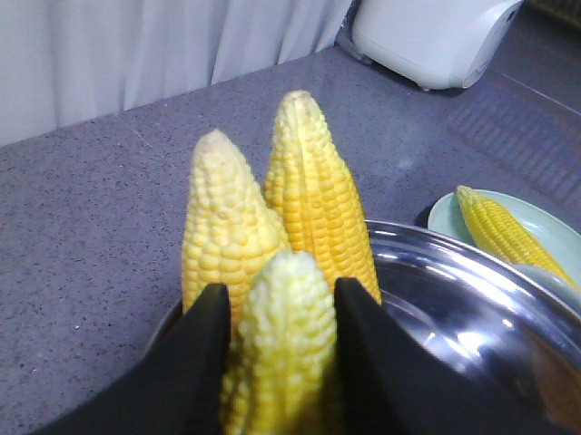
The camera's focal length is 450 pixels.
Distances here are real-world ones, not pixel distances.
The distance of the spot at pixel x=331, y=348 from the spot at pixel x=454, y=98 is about seven hundred twenty-two millimetres.
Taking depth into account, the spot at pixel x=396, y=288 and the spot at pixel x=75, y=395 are two hundred seven millimetres apart.
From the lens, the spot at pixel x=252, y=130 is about five hundred forty millimetres away.
